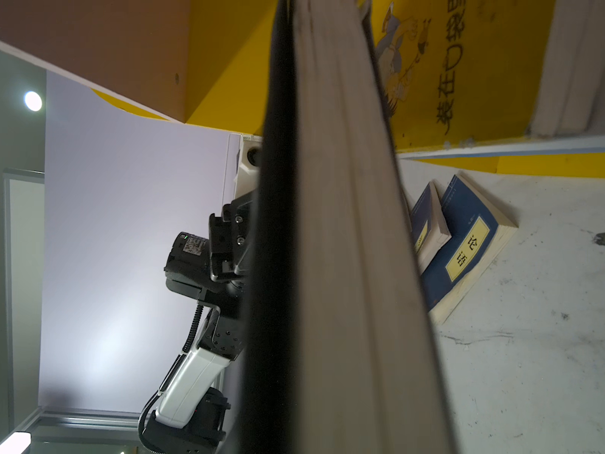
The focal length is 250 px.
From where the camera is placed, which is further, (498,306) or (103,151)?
(103,151)

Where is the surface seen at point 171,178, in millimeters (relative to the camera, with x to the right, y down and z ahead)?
(-374, -131, 708)

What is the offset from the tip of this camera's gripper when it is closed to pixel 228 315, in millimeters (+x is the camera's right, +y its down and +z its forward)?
(-88, 56, 223)

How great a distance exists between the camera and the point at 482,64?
0.127 meters

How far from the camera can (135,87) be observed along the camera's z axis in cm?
17.8

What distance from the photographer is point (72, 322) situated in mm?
738

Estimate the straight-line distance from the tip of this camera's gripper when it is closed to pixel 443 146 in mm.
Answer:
143

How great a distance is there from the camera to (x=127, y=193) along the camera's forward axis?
703 mm

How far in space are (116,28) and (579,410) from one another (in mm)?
448

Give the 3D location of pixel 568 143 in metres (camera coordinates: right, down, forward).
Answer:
(0.121, -0.036, 0.119)

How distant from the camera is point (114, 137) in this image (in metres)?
0.677

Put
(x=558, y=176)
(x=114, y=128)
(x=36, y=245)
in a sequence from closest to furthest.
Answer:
(x=558, y=176)
(x=114, y=128)
(x=36, y=245)

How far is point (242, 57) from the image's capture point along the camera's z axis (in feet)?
0.897

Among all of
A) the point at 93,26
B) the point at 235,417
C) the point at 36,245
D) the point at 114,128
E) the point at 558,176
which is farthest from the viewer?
the point at 36,245

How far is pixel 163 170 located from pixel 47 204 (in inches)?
13.15

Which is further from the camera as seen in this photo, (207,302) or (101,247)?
(101,247)

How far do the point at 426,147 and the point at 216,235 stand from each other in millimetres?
196

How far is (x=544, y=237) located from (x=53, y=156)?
3.394ft

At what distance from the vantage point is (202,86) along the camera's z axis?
275mm

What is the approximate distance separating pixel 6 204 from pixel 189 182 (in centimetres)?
69.6

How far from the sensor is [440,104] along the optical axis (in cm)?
15.8

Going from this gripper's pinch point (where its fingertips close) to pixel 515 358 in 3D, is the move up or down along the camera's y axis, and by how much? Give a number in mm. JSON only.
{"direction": "down", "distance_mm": 88}

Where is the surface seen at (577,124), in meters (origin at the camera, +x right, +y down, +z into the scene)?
(0.110, -0.039, 0.105)

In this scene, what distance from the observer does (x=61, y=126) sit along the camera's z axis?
659mm

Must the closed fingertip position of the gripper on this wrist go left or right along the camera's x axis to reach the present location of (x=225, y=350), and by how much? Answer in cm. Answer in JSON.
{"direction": "left", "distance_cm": 9.9}

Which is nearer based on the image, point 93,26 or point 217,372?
point 93,26

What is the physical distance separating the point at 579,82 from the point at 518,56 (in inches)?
0.92
